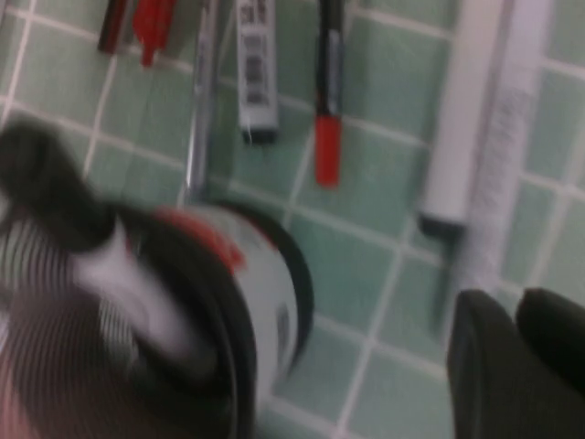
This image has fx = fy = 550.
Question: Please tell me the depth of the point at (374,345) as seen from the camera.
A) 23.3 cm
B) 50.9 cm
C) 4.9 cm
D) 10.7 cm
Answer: A

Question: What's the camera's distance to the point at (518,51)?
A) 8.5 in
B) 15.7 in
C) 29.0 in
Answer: A

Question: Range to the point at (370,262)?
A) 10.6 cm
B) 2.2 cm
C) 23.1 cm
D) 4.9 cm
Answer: C

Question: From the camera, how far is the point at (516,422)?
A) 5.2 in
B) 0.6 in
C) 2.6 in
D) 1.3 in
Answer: C

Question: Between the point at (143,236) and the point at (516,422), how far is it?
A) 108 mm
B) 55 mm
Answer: A

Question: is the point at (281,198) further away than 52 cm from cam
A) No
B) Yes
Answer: A

